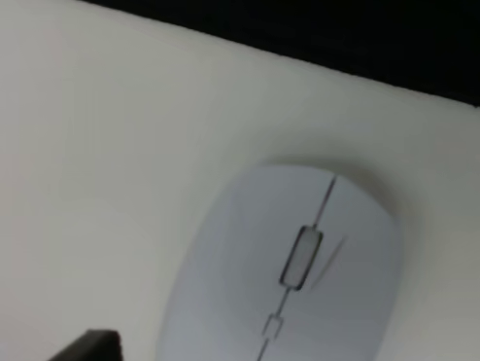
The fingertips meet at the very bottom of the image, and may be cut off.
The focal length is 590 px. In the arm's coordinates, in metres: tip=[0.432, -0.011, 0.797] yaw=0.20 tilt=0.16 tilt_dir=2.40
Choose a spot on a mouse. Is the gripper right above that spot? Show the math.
Mouse: pixel (282, 302)
Going straight down, the gripper lands at: (334, 239)
Gap right in the picture ≈ -0.017 m
Gap up in the picture ≈ -0.021 m
Picture right, in the arm's axes = (cos(yaw), sin(yaw)) = (cos(0.20), sin(0.20)) = (0.980, 0.199)
Picture up, in the arm's axes = (-sin(yaw), cos(yaw)) = (-0.199, 0.980)
Move = gap right × picture right + gap up × picture up = -0.017 × (0.980, 0.199) + (-0.021) × (-0.199, 0.980) = (-0.012, -0.024) m
Goal = tip + move = (0.432, -0.011) + (-0.012, -0.024) = (0.420, -0.035) m
Length of the move = √((-0.012)² + (-0.024)²) = 0.027 m
Lined up (within 0.02 m)? 0.027 ≥ 0.02, so no
